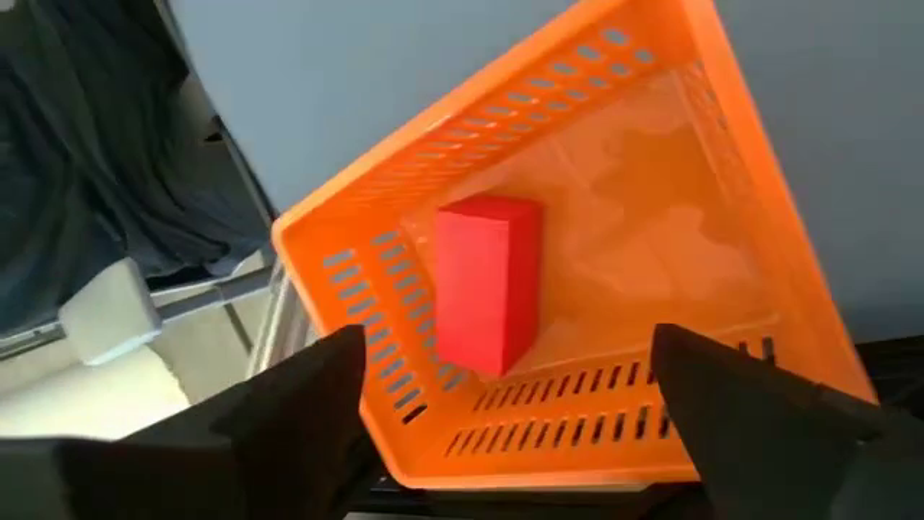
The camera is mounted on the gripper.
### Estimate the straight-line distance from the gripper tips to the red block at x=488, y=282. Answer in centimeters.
I'd put it at 6.5 cm.

